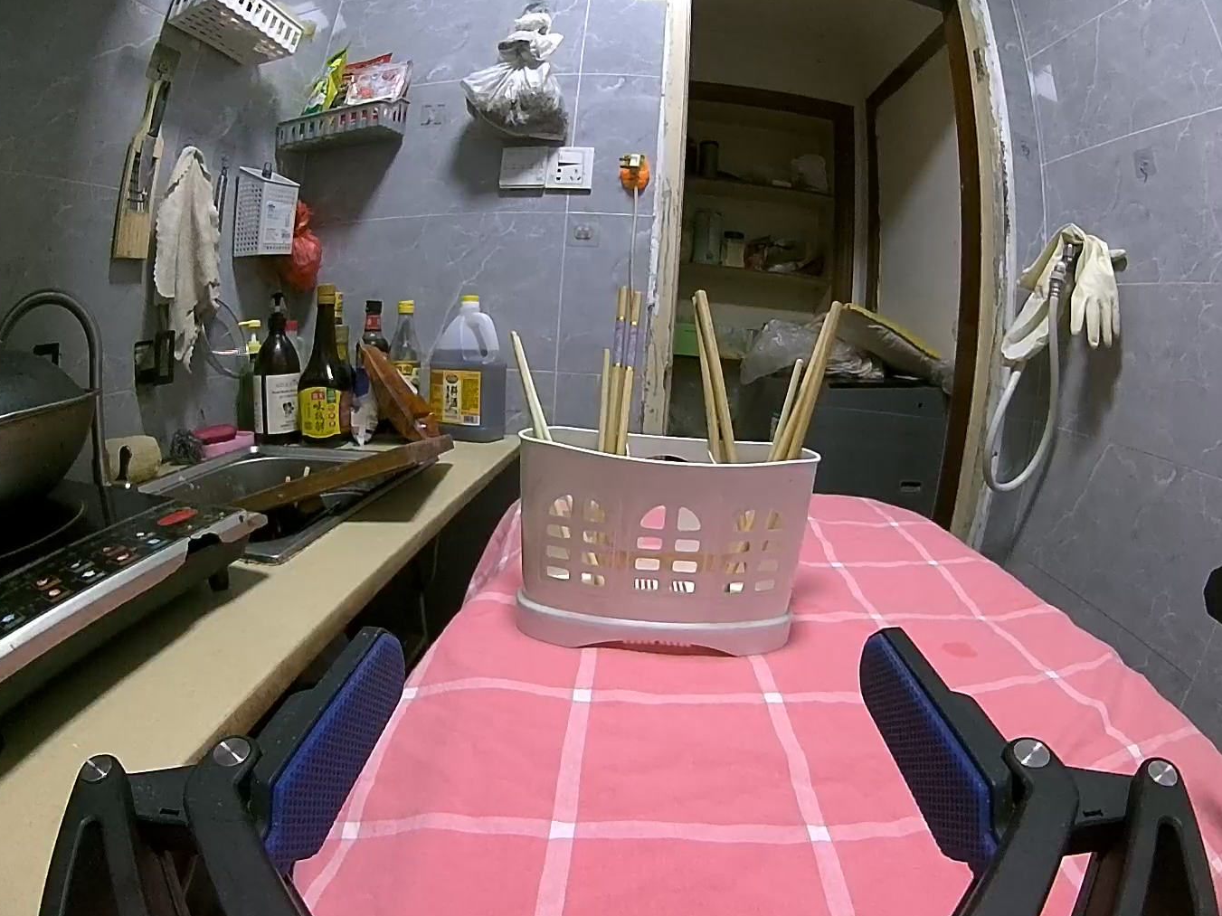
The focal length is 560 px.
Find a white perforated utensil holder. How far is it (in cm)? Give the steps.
Position in the image: (635, 550)
Opposite edges: (522, 533), (798, 554)
Span in the image = sqrt((798 - 522)^2 + (554 - 533)^2) = 277 px
Real span: about 17.6 cm
Depth = focal length * real span / span in the image = 560 * 17.6 / 277 = 35.6 cm
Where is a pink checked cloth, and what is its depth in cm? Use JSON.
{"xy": [570, 844], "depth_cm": 18.4}
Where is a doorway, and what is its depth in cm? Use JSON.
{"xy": [806, 47], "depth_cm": 175.8}
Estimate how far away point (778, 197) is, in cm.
211.2
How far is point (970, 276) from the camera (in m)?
1.024
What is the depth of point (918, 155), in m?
1.490
